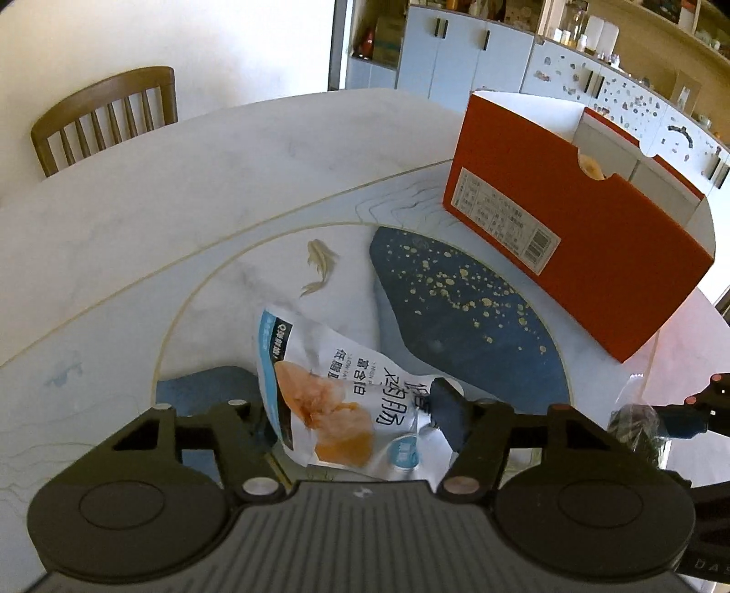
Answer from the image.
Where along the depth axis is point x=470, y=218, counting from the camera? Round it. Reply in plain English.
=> Point x=470, y=218 has a depth from the camera of 27 cm.
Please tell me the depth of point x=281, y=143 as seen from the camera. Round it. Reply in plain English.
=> The distance from the camera to point x=281, y=143 is 34 cm.
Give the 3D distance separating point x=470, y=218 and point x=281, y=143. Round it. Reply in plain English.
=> As the crow flies, point x=470, y=218 to point x=281, y=143 is 22 cm.
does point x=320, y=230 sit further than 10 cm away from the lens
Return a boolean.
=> true
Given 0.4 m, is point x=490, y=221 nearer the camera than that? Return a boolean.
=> true
